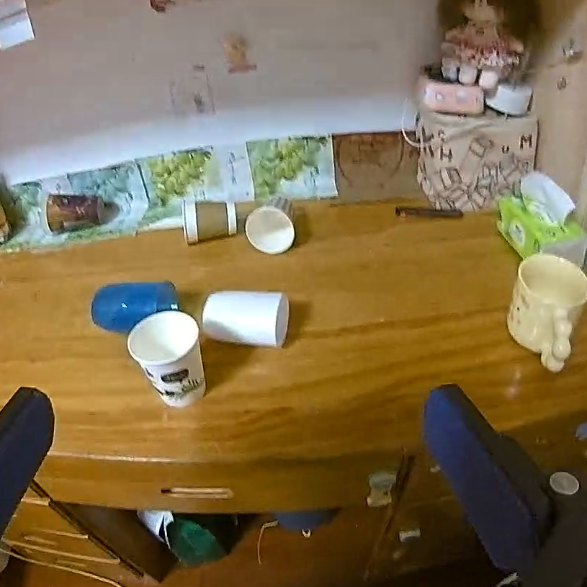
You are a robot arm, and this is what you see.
What is the depth value of the box? -> Roughly 593 millimetres.
How wide do my fingers need to spread to hold the cream cup @ (271, 228)? -> Roughly 76 millimetres.
Please identify which of the blue cup @ (133, 305) and the brown paper cup @ (209, 221) is nearest the camera. -> The blue cup is nearer.
Judging from the image, how far is the cream mug @ (544, 307) from the plain white cup @ (245, 318)? -> 327 millimetres
Can you see whether the wooden desk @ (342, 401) or the green tissue pack is farther from the camera? -> I think the green tissue pack.
